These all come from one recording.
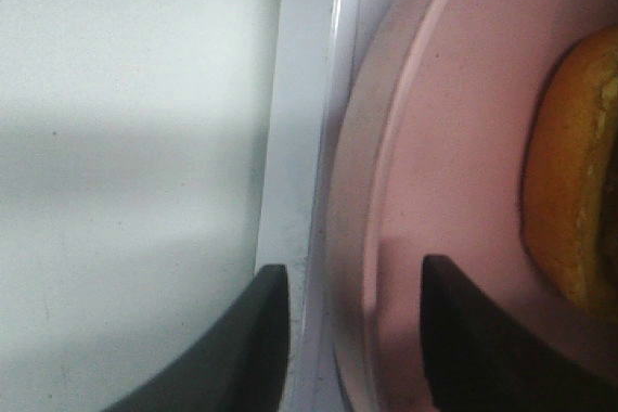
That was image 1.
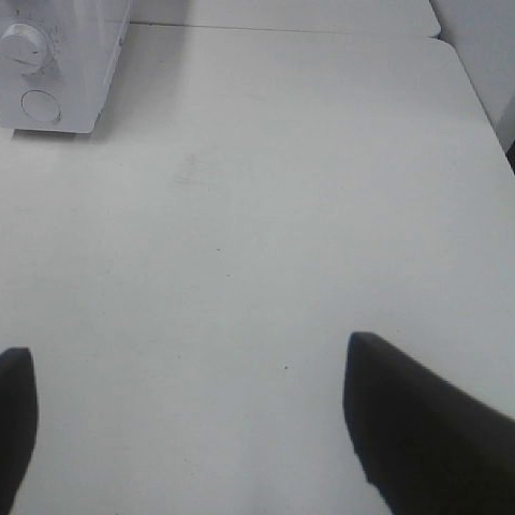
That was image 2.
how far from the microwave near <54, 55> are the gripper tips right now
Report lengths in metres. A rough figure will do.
0.40 metres
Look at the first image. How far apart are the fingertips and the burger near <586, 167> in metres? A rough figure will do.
0.10 metres
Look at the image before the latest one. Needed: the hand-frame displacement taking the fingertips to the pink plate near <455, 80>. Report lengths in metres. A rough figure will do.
0.03 metres right, 0.04 metres up, 0.07 metres forward
